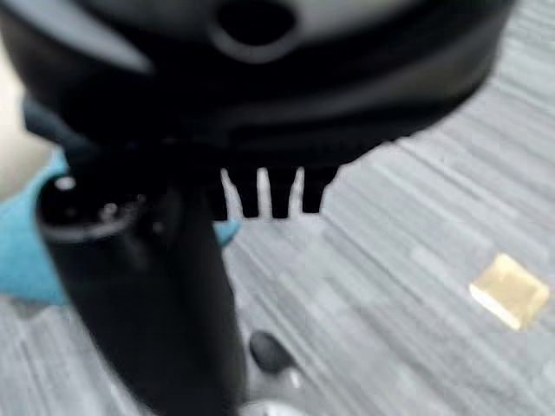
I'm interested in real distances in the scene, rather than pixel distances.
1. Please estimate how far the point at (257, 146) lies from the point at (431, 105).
3.7 centimeters
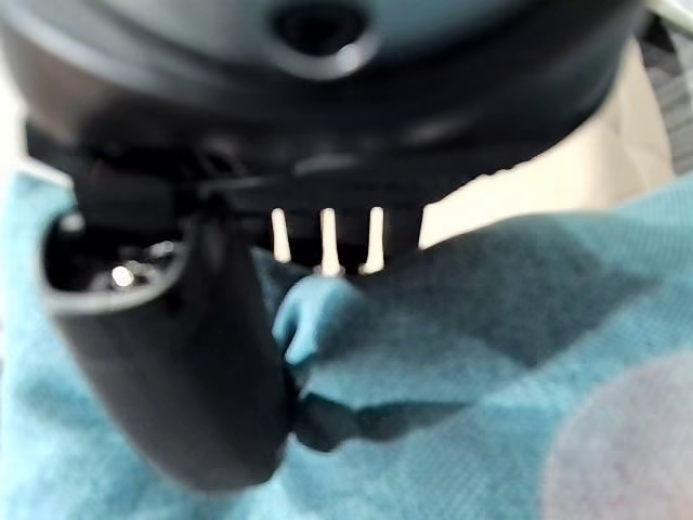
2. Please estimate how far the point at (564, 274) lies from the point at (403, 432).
6.6 centimeters
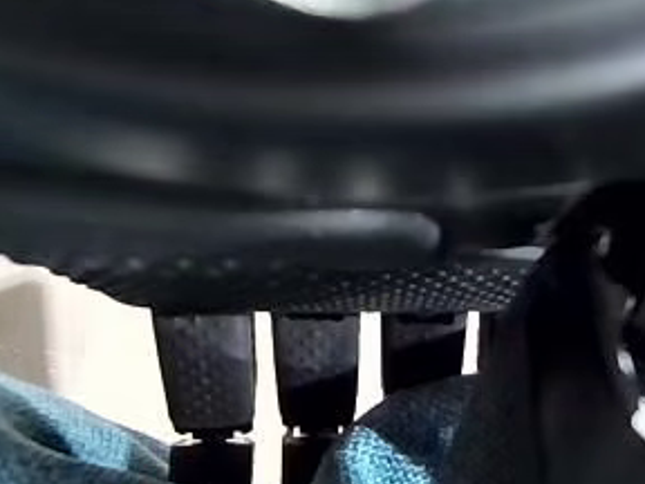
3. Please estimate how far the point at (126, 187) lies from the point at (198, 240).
0.9 centimeters
